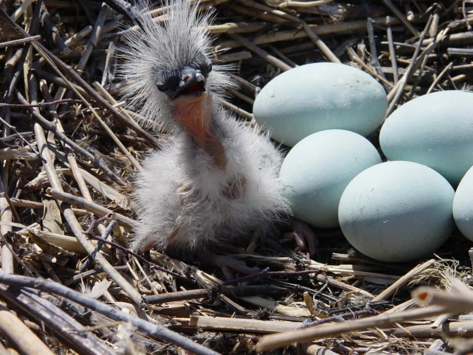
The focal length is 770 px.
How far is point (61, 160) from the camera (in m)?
0.280
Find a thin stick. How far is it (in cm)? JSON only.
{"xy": [76, 224], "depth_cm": 25.2}
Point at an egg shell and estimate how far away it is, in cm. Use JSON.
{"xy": [320, 101], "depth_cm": 27.1}
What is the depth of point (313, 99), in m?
0.271
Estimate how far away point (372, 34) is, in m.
0.310
